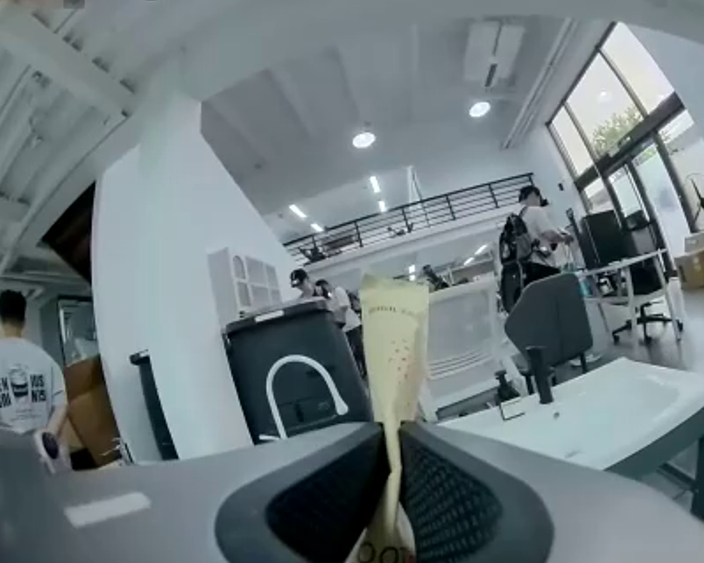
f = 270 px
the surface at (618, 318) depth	1.97 meters
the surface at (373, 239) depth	6.85 meters
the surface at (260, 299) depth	2.94 meters
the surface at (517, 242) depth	1.84 meters
